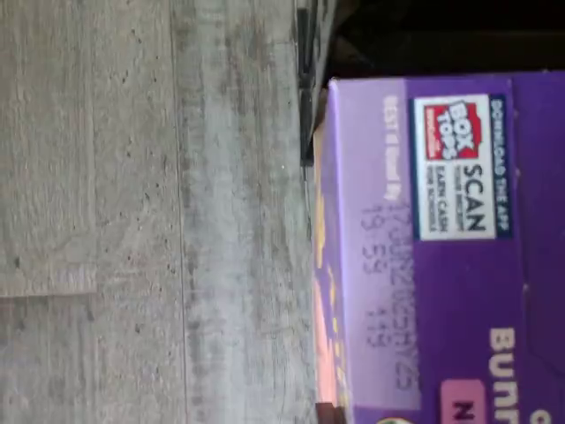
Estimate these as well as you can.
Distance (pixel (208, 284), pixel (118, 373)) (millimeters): 83
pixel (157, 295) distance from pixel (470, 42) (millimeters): 246
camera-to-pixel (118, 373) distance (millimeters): 357
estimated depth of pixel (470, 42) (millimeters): 241
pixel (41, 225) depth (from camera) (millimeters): 362
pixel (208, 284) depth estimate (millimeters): 362
